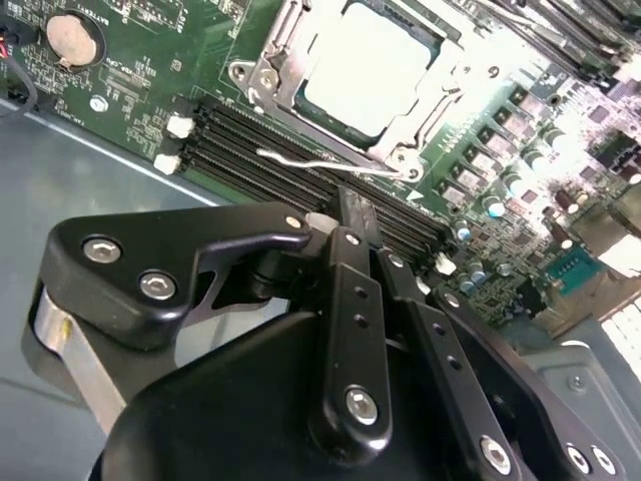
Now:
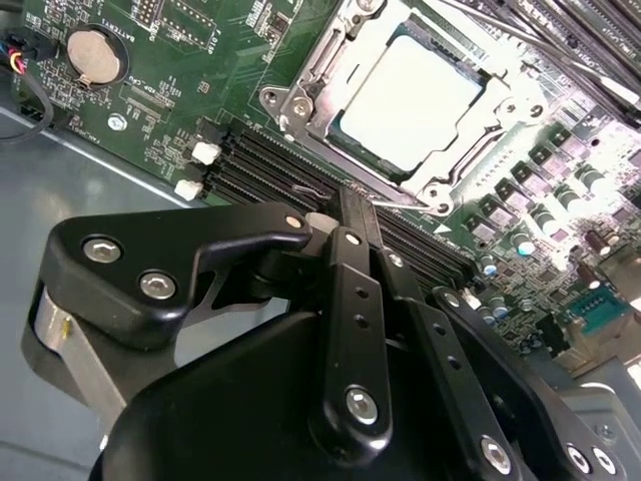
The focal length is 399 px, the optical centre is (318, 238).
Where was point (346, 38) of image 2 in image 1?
[303, 9]
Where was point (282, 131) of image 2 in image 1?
[252, 104]
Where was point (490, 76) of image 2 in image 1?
[443, 39]
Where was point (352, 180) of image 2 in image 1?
[323, 150]
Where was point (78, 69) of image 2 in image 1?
[58, 53]
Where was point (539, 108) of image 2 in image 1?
[496, 69]
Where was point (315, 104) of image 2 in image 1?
[280, 75]
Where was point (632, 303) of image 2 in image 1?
[601, 257]
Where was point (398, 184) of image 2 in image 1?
[365, 151]
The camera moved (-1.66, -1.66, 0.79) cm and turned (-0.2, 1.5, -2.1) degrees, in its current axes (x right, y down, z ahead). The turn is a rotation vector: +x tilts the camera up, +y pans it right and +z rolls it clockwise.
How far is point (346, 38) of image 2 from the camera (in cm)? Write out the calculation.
In image 1: (303, 9)
Lens distortion: small
Corrected for the turn = (303, 9) rotated by (0.2, -1.5, 2.1) degrees = (301, 6)
Disparity in x = 301 - 346 = -45 px
Pixels from centre = 301 - 318 = -17 px
Depth = (focal length × move right - pixels from centre × move ahead) / disparity = (399 × (-1.66) - (-17) × 0.79) / (-45) = (-662.34 - (-13.43)) / (-45) = -648.91 / (-45) = 14.4 cm
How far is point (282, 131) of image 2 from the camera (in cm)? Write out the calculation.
In image 1: (252, 104)
Lens distortion: small
Corrected for the turn = (252, 104) rotated by (0.2, -1.5, 2.1) degrees = (246, 99)
Disparity in x = 246 - 282 = -36 px
Pixels from centre = 246 - 318 = -72 px
Depth = (focal length × move right - pixels from centre × move ahead) / disparity = (399 × (-1.66) - (-72) × 0.79) / (-36) = (-662.34 - (-56.88)) / (-36) = -605.46 / (-36) = 16.8 cm
